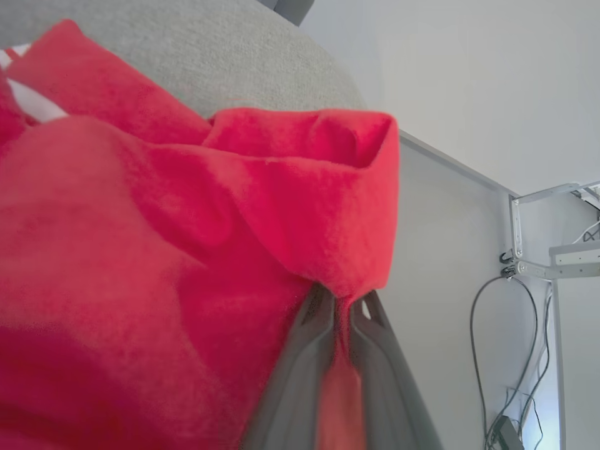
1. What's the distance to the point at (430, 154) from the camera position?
87.3 centimetres
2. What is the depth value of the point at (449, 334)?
77.4 centimetres
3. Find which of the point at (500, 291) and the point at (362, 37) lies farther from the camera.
the point at (500, 291)
